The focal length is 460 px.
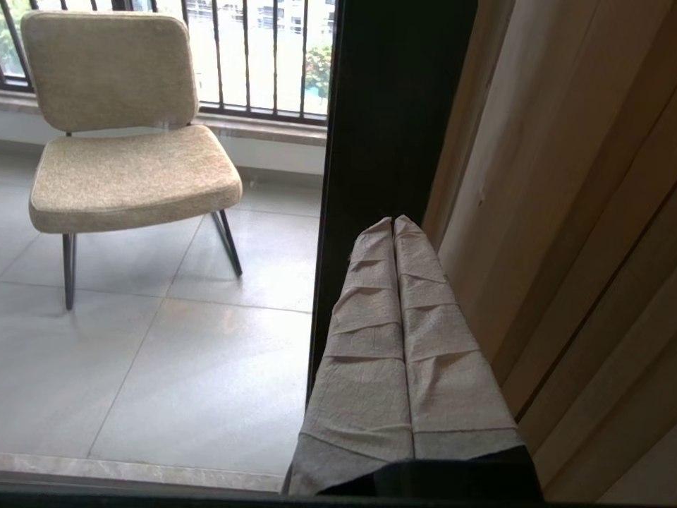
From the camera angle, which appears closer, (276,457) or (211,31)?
(276,457)

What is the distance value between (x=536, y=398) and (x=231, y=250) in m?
1.435

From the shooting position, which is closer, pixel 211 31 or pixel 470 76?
pixel 470 76

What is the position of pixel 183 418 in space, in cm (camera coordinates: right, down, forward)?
(-44.8, 47.9, 133.2)

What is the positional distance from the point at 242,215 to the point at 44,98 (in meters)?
0.820

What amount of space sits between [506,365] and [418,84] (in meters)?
0.287

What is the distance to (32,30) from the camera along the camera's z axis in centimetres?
153.5

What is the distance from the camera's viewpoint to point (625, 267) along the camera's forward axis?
0.278 m

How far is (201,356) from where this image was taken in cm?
149.5

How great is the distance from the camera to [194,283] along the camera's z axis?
5.678 feet

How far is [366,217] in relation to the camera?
1.872 feet

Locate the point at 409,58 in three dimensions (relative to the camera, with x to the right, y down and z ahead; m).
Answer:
(0.071, -0.193, 0.451)

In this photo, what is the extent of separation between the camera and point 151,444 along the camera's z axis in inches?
50.07

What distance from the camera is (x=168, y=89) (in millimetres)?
1773

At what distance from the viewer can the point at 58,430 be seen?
1286 millimetres

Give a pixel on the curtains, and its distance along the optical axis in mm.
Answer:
(642, 233), 266 mm

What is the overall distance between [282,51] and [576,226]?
1965 millimetres

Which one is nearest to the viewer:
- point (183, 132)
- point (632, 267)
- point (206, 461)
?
point (632, 267)
